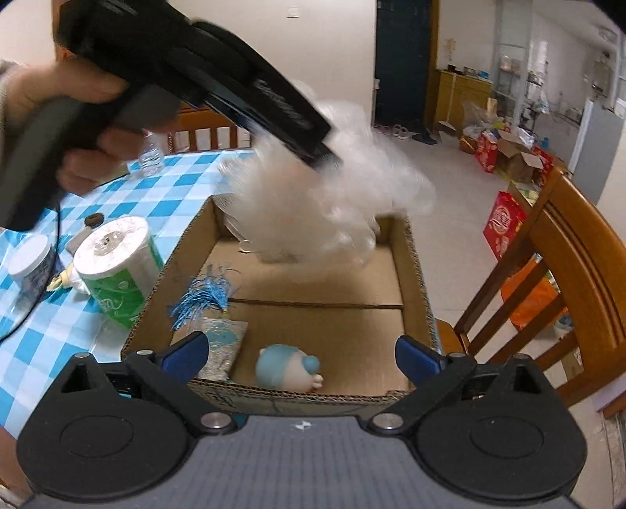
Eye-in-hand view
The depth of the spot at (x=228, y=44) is 82 mm.
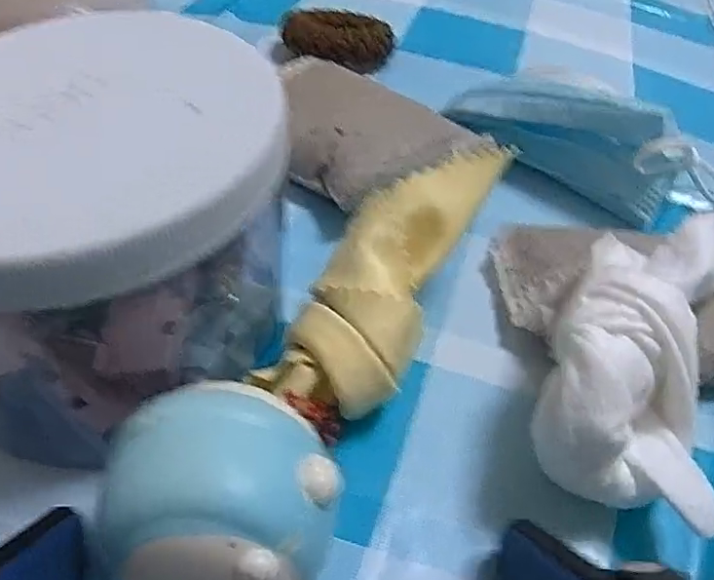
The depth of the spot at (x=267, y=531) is 114 mm.
